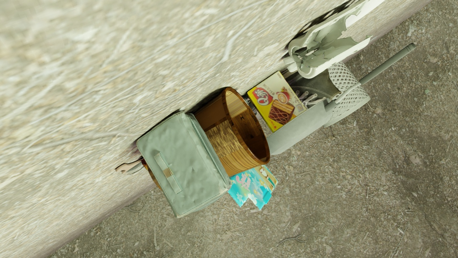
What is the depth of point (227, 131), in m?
0.469
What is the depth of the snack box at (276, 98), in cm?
71.1
